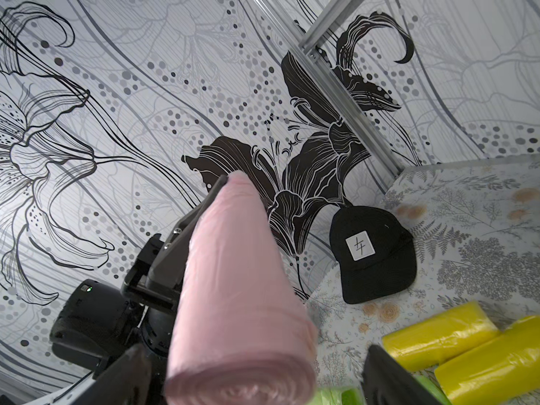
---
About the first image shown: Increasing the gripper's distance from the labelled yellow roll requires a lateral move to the left.
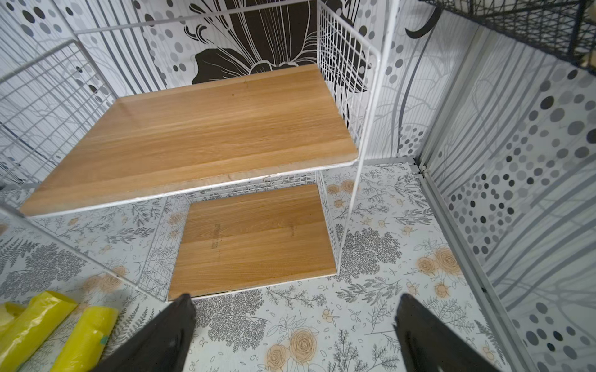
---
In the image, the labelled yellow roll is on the left.
